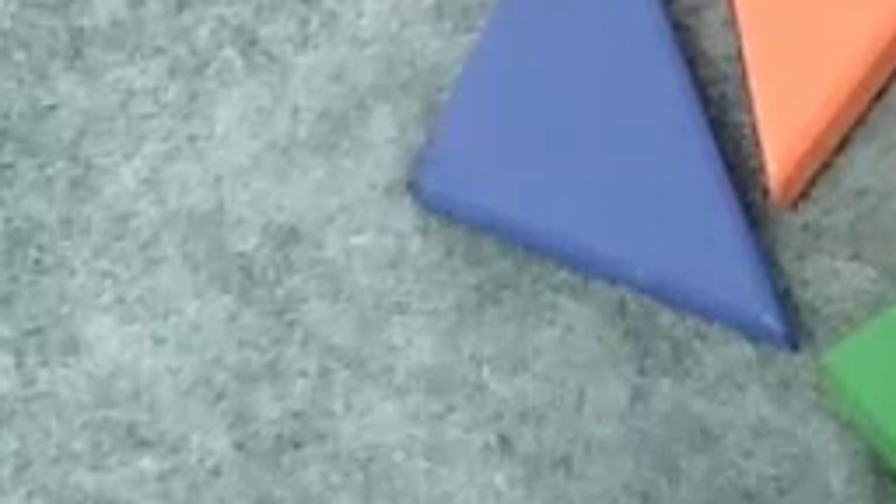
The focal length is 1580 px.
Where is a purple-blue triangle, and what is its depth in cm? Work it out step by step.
Position in the image: (575, 145)
Edge pixels: (417, 197), (694, 88)
Span in pixels = sqrt((694 - 417)^2 + (197 - 88)^2) = 298 px
Actual span ≈ 3.3 cm
Distance = focal length * actual span / span in pixels = 1580 * 3.3 / 298 = 17.5 cm
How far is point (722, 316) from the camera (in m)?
0.165
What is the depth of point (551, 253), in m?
0.173
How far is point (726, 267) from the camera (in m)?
0.164
